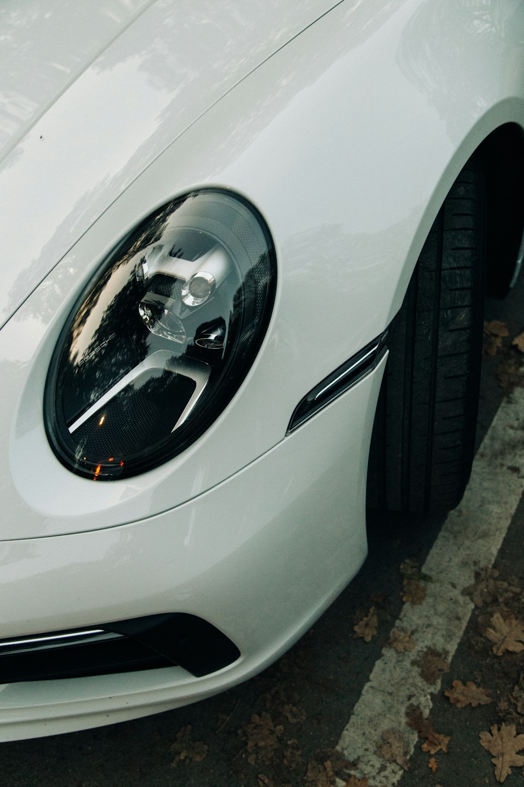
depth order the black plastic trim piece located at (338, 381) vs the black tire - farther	the black tire
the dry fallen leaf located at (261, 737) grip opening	6.6 cm
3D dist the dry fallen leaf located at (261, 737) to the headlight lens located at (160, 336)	59.3 cm
